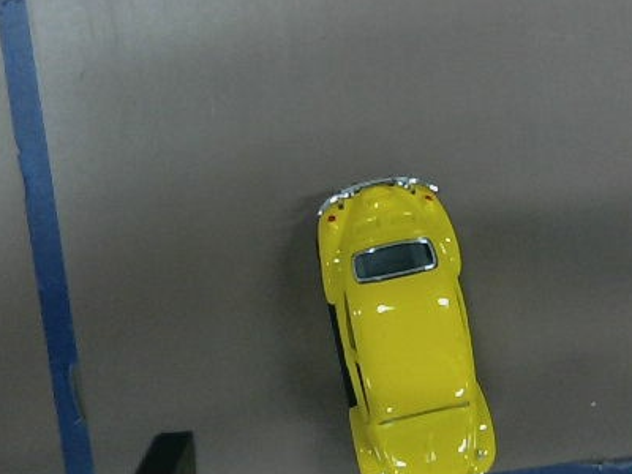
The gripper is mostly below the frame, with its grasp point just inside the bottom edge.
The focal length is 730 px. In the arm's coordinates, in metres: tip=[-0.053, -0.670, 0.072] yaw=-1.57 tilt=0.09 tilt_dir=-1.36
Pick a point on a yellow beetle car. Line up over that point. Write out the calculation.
Yellow beetle car: at (403, 343)
Going straight down, the gripper lands at: (378, 353)
Gap right in the picture ≈ 0.008 m
Gap up in the picture ≈ 0.002 m
Picture right, in the arm's axes = (cos(yaw), sin(yaw)) = (cos(-1.57), sin(-1.57)) = (0.001, -1.000)
Picture up, in the arm's axes = (-sin(yaw), cos(yaw)) = (1.000, 0.001)
Move = gap right × picture right + gap up × picture up = 0.008 × (0.001, -1.000) + 0.002 × (1.000, 0.001) = (0.002, -0.008) m
Target = tip + move = (-0.053, -0.670) + (0.002, -0.008) = (-0.051, -0.678) m
Distance to move = √(0.002² + (-0.008)²) = 0.008 m
Lined up to begin with (within 0.02 m)? 0.008 < 0.02, so yes
